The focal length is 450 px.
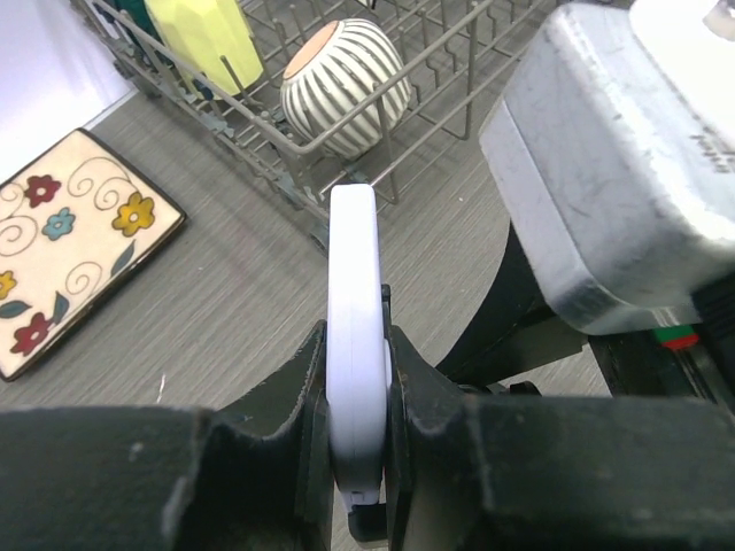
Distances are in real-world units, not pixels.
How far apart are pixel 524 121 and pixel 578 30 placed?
13 mm

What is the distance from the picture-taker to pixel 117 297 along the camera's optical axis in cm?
41.9

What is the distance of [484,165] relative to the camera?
1.396 ft

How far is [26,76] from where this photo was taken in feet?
1.645

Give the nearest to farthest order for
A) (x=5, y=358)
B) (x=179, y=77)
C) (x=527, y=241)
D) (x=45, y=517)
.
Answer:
(x=45, y=517), (x=527, y=241), (x=5, y=358), (x=179, y=77)

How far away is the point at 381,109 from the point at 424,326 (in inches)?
6.64

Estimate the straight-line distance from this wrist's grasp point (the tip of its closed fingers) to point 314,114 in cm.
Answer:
23.1

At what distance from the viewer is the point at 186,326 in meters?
0.397

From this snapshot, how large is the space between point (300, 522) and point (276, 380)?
0.034 metres

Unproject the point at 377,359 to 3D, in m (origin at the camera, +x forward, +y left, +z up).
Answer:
(0.099, -0.002, -0.018)

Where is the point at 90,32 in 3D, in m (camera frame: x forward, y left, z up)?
(0.523, 0.327, 0.288)

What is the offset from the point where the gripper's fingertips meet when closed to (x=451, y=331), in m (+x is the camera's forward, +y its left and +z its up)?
(0.212, -0.070, -0.024)

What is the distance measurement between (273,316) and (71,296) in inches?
7.70

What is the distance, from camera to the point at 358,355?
100 mm

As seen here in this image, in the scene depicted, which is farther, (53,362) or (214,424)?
(53,362)

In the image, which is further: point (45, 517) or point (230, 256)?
point (230, 256)

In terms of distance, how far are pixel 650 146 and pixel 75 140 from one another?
0.589 m

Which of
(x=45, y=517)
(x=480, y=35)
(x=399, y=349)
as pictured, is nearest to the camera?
(x=45, y=517)

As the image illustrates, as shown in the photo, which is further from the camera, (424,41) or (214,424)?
(424,41)

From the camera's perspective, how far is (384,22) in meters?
0.512

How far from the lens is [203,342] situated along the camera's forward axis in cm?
38.8

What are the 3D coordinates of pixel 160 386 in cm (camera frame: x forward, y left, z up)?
(37.6, 17.5, -9.1)

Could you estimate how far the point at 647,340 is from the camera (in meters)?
0.096

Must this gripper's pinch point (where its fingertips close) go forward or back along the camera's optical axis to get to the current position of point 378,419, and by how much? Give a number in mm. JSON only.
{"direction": "back", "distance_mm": 55}

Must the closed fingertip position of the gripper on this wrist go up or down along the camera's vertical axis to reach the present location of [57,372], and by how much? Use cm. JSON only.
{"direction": "down", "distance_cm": 6.6}

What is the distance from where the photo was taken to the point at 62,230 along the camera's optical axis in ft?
1.486

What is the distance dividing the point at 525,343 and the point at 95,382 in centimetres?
37.6
